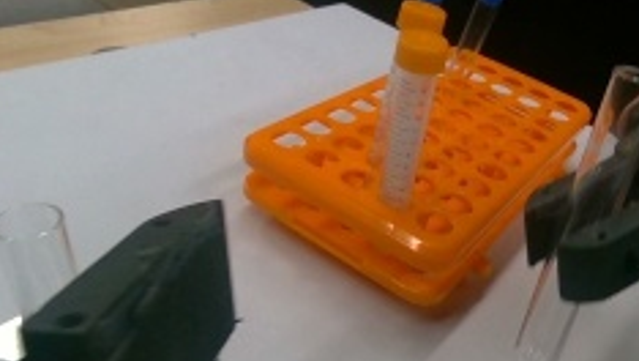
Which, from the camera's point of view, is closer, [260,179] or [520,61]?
[260,179]

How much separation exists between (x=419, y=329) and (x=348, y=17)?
40.7cm

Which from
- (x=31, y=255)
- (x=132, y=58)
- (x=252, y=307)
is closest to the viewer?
(x=31, y=255)

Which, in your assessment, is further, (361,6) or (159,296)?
(361,6)

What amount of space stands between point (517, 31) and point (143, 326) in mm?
1183

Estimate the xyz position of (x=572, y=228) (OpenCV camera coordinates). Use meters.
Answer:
(0.071, 0.013, 0.159)

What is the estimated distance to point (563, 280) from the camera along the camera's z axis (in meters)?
0.157

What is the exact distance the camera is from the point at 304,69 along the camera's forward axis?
50.0cm

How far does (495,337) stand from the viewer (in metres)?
0.285

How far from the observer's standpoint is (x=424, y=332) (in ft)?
0.930

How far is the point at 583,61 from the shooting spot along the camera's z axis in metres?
1.058

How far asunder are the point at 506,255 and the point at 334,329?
123 millimetres

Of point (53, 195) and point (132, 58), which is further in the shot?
point (132, 58)

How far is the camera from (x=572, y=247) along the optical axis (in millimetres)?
152

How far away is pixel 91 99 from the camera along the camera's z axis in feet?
1.350

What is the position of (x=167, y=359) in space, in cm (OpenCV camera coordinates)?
(-2.1, 2.5, 8.5)

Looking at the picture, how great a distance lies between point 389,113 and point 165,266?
0.612ft

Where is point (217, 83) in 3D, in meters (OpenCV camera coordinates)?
(-0.072, -0.070, 0.456)

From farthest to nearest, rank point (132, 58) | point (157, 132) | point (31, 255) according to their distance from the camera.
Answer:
1. point (132, 58)
2. point (157, 132)
3. point (31, 255)

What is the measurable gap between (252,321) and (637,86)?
0.646 ft

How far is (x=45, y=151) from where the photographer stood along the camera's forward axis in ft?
1.178

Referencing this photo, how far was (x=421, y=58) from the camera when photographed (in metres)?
0.233

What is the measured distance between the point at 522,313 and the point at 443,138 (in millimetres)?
110
